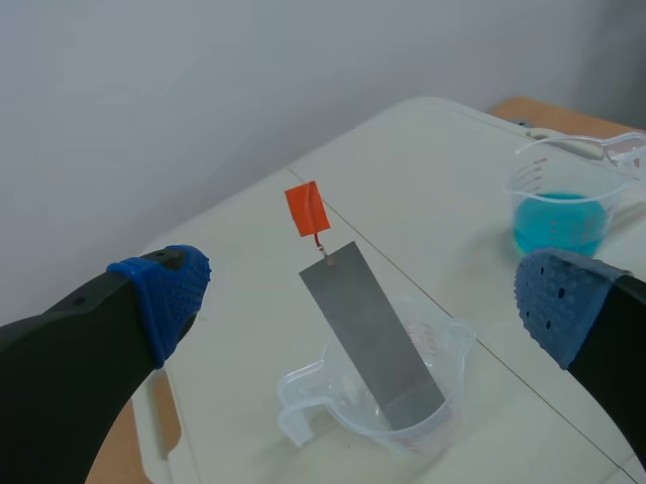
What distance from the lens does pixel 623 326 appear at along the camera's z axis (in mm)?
74

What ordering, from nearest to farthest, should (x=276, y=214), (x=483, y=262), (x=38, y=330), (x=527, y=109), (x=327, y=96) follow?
(x=38, y=330) < (x=483, y=262) < (x=276, y=214) < (x=327, y=96) < (x=527, y=109)

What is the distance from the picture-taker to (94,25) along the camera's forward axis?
1.751 feet

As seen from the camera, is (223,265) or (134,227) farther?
(134,227)

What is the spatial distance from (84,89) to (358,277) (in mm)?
531

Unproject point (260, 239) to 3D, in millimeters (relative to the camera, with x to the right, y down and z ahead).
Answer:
(-84, -13, 514)

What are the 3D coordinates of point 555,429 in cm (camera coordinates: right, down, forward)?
(15.9, 12.5, 27.3)

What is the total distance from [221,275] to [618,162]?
421 mm

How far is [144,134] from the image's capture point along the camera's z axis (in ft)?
2.069

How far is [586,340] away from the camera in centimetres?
8.4

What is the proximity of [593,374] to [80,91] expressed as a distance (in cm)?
67.7

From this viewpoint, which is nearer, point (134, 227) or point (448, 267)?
point (448, 267)

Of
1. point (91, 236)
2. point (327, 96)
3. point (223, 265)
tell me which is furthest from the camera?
point (327, 96)

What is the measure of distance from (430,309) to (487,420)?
108 mm

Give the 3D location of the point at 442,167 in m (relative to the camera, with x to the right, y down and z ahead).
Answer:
(0.151, -0.106, 0.514)

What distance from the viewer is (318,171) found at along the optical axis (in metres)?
0.588

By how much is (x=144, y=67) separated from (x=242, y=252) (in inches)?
13.04

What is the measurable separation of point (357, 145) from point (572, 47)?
0.799m

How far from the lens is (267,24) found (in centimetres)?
64.0

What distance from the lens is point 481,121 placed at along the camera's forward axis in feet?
1.847

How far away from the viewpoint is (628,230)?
370 millimetres

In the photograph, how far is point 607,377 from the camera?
3.15 inches

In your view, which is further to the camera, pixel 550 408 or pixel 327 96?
pixel 327 96
